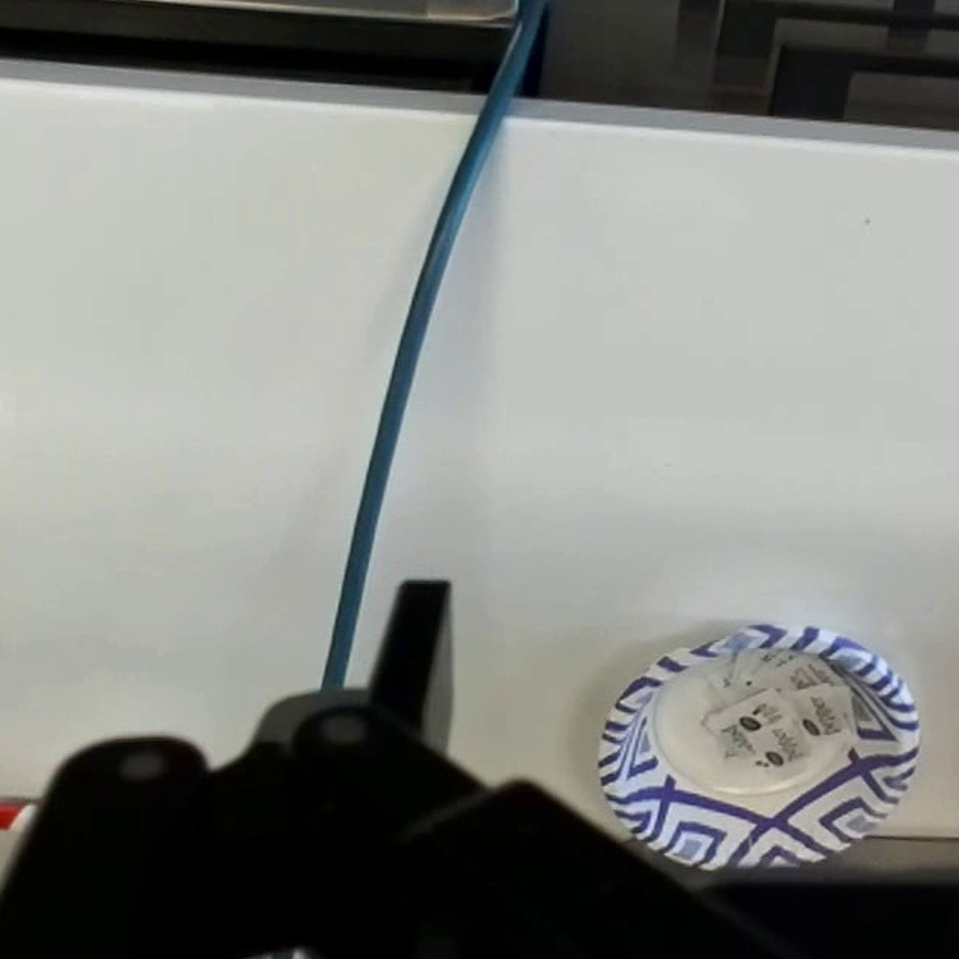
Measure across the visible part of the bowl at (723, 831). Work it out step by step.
Physical size ≈ 14.8 cm
Opposite edges: (598, 755), (918, 736)
Size in pixels = sqrt((918 - 598)^2 + (755 - 736)^2) = 321 px
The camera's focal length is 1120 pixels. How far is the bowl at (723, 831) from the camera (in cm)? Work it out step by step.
Distance from the camera = focal length * physical size / size in pixels = 1120 * 14.8 / 321 = 51.6 cm
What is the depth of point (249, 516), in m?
0.51
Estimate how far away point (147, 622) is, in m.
0.55
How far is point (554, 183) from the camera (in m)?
0.43
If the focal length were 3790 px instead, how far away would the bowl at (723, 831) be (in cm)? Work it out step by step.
Distance from the camera = focal length * physical size / size in pixels = 3790 * 14.8 / 321 = 174.7 cm
